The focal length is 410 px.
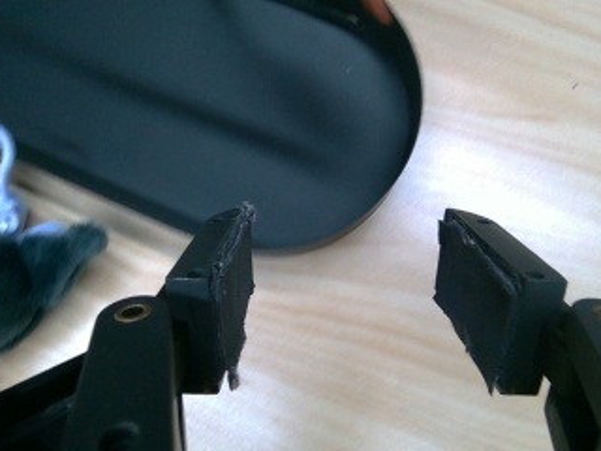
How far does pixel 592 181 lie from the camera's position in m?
0.206

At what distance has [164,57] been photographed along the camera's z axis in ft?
0.771

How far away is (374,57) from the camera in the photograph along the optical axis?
0.225m

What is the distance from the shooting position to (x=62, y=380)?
0.215 feet

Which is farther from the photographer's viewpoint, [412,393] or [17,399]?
[412,393]

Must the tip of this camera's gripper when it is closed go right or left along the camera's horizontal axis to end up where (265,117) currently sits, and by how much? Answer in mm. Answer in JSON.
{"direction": "left", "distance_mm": 31}

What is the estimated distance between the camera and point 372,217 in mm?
211

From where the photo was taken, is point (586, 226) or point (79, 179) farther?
point (79, 179)

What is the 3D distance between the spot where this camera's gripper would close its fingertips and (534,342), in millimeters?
52

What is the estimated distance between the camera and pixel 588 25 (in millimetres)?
223

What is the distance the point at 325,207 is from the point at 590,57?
6.69 inches

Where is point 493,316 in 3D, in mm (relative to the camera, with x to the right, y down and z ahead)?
(36, 17, 76)

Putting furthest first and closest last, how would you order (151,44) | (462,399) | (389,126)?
(151,44), (389,126), (462,399)

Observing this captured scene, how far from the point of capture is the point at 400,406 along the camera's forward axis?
0.632 ft

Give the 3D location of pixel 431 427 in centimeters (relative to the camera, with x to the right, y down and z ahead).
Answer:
(6.2, 9.5, 19.0)

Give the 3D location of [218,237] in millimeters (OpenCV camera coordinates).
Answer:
(-17, 3, 88)

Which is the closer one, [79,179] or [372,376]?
[372,376]

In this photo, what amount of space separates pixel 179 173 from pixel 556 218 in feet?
0.651

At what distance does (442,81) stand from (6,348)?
10.12 inches

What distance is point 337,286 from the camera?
20.6 centimetres

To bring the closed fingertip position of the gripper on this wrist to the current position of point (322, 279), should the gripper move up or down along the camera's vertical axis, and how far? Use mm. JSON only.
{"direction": "down", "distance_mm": 21}

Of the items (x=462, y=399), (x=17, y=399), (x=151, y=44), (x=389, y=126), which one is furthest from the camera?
(x=151, y=44)

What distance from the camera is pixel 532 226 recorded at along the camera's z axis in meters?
0.204

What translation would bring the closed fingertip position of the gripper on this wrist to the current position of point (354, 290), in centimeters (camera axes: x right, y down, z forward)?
(1.5, 2.6, 9.3)

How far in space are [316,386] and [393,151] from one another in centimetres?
12.5

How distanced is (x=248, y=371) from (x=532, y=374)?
0.496 feet

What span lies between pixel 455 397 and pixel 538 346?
138 mm
